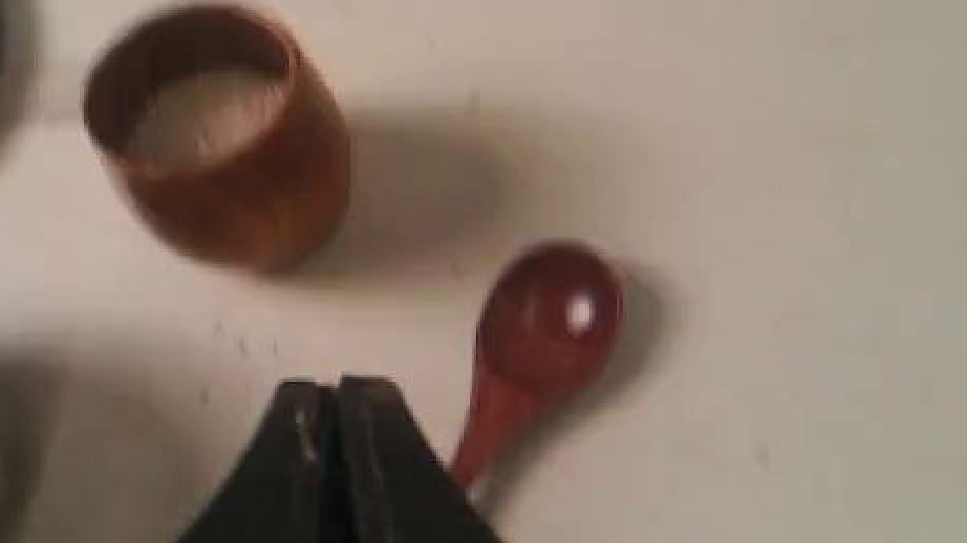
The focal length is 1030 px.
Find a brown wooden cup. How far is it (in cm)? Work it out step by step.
Pixel: (254, 208)
Edge pixels: (143, 24), (306, 253)
Apparent size = √((306 - 143)² + (253 - 24)²) = 281 px
Real size ≈ 8.6 cm
Distance from the camera = focal length × real size / apparent size = 1030 × 8.6 / 281 = 31.5 cm
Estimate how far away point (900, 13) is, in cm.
35.1
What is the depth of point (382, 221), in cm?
35.0
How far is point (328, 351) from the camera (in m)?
0.332
